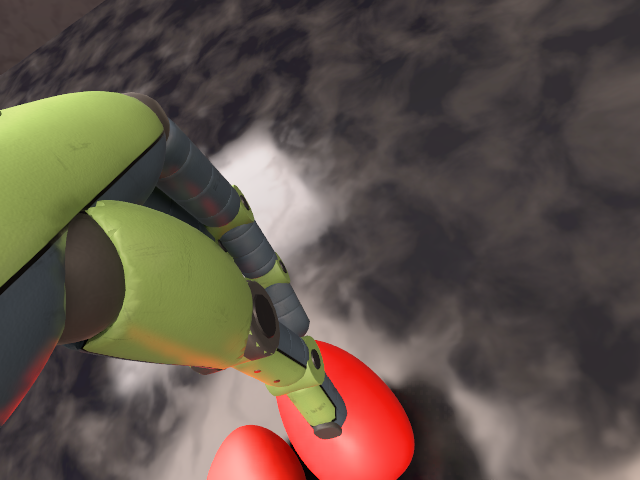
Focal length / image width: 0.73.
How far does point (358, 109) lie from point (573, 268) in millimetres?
196

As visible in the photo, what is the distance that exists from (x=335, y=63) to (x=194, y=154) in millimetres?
299

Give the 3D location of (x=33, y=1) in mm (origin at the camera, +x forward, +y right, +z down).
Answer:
(1310, -793, -660)

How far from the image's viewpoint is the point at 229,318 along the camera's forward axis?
103 millimetres

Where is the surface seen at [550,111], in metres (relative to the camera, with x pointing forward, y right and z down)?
(0.295, 0.144, -0.080)

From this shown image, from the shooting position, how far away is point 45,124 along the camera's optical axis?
0.271 feet

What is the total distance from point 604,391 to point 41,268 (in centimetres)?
23.5

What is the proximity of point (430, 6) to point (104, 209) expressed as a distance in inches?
14.98

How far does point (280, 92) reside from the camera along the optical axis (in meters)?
0.419

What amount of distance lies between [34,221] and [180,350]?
4.0 cm

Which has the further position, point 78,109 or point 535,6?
point 535,6

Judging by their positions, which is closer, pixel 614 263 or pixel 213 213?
pixel 213 213

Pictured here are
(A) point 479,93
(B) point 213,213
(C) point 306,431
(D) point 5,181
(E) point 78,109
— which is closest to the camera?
(D) point 5,181

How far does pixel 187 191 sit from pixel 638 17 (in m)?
0.313

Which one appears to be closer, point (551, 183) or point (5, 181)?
point (5, 181)

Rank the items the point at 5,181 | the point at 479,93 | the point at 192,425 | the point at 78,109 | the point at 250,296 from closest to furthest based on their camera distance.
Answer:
the point at 5,181
the point at 78,109
the point at 250,296
the point at 192,425
the point at 479,93

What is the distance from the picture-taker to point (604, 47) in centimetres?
29.9

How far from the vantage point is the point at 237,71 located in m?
0.463

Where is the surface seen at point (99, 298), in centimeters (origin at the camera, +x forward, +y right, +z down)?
(7.5, -3.5, 0.9)

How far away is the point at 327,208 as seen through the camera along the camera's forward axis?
33.5cm

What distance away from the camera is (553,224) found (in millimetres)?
261

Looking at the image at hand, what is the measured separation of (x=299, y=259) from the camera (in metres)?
0.325

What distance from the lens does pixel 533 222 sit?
0.267 metres
